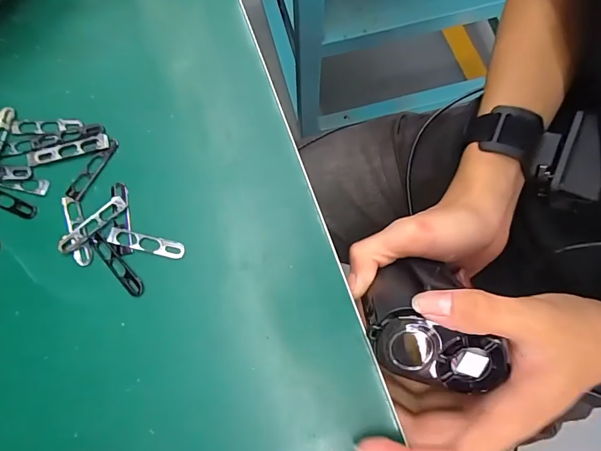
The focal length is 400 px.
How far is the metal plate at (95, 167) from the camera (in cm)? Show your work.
Opposite edges: (113, 139), (71, 199)
Actual span ≈ 4.4 cm
Span in the image = √((113 − 71)² + (199 − 139)²) = 73 px
Depth = focal length × actual span ÷ span in the image = 400 × 4.4 ÷ 73 = 24.1 cm
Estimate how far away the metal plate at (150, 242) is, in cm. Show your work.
Opposite edges: (108, 234), (184, 253)
Actual span ≈ 4.5 cm
Span in the image = √((184 − 108)² + (253 − 234)²) = 78 px
Depth = focal length × actual span ÷ span in the image = 400 × 4.5 ÷ 78 = 23.1 cm
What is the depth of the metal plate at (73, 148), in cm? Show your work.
Opposite edges: (27, 161), (108, 139)
Actual span ≈ 5.1 cm
Span in the image = √((108 − 27)² + (161 − 139)²) = 84 px
Depth = focal length × actual span ÷ span in the image = 400 × 5.1 ÷ 84 = 24.3 cm
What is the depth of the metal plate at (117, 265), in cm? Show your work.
Opposite edges: (94, 235), (142, 295)
Actual span ≈ 4.3 cm
Span in the image = √((142 − 94)² + (295 − 235)²) = 77 px
Depth = focal length × actual span ÷ span in the image = 400 × 4.3 ÷ 77 = 22.3 cm
